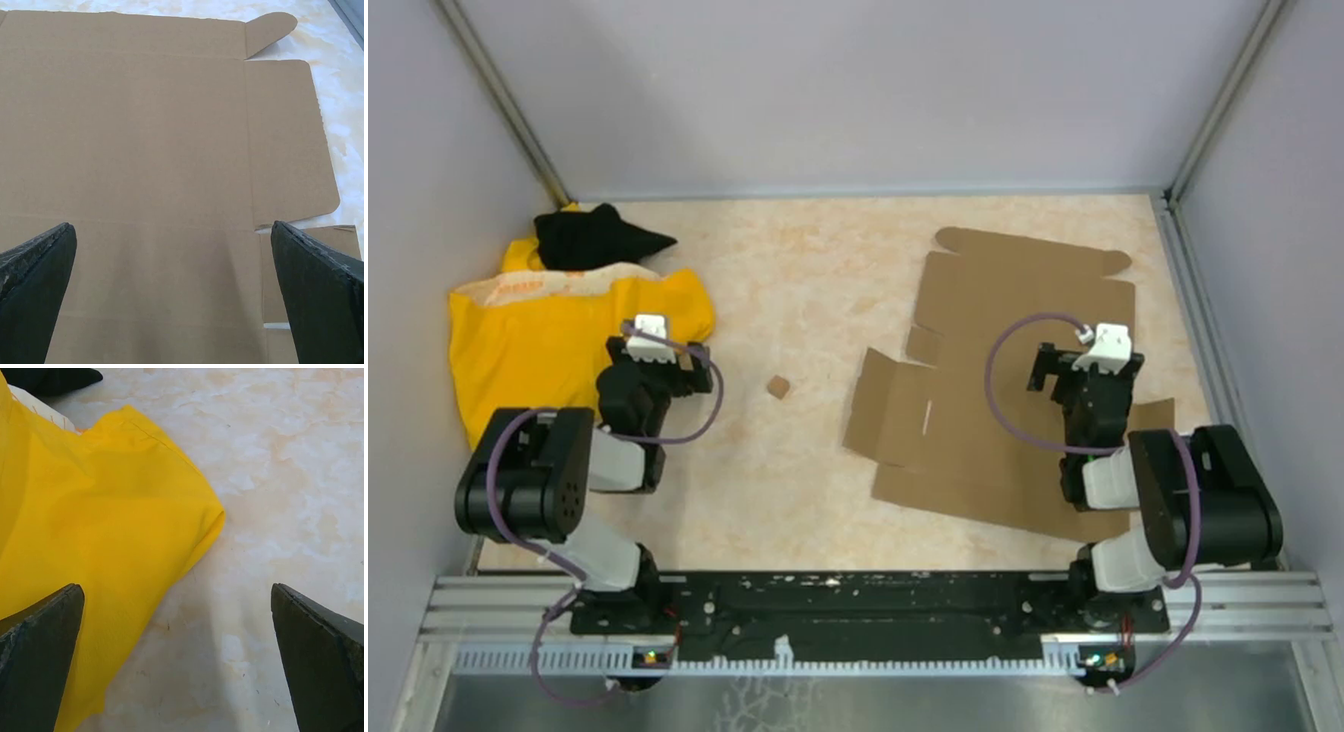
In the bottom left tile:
L/R offset to the yellow cloth at (38, 512): left: 7 cm
gripper advance to level with the yellow cloth at (38, 512): 5 cm
